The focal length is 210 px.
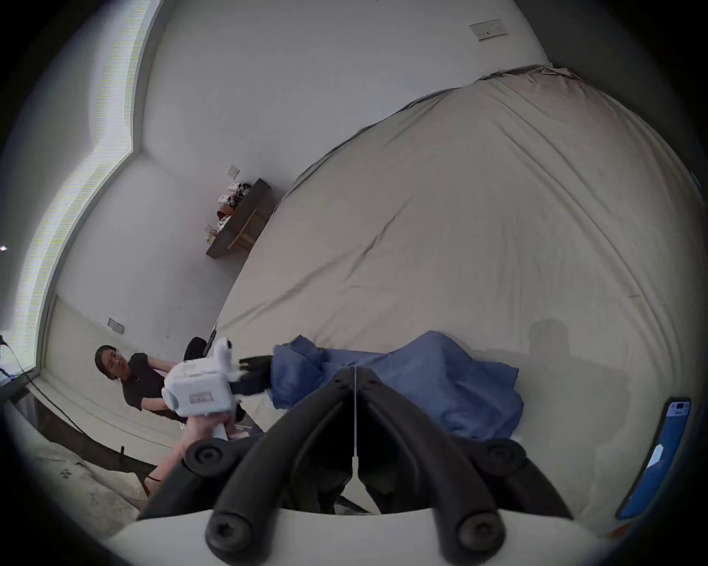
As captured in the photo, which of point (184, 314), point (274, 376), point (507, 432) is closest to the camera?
point (507, 432)

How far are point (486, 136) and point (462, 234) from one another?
1.134 ft

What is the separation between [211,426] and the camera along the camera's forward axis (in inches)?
9.39

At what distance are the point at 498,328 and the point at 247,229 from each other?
177.9 centimetres

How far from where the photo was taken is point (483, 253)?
0.902 feet

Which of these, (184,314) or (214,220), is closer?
(184,314)

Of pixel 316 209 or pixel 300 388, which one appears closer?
pixel 300 388

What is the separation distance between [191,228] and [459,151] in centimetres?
259.8

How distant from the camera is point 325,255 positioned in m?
0.565

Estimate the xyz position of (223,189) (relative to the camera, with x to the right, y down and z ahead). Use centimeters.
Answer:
(-140.2, -101.4, 183.7)

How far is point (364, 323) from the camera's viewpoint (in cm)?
36.0

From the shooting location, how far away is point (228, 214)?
150.8 centimetres

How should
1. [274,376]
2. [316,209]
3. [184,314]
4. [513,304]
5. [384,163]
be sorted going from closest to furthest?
[513,304] → [274,376] → [384,163] → [316,209] → [184,314]

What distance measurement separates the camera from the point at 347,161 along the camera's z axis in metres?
0.922

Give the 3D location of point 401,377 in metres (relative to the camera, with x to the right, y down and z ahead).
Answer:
(0.058, 0.115, 0.236)

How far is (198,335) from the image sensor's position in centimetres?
188.8

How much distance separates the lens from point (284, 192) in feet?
5.821

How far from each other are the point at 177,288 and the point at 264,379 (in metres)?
2.323

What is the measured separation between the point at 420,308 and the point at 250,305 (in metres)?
0.690

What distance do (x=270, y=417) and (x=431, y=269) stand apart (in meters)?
0.463

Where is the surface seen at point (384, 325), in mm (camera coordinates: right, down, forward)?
(50, 67, 332)

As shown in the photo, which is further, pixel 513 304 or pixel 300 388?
pixel 300 388

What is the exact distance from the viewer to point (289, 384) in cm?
29.6
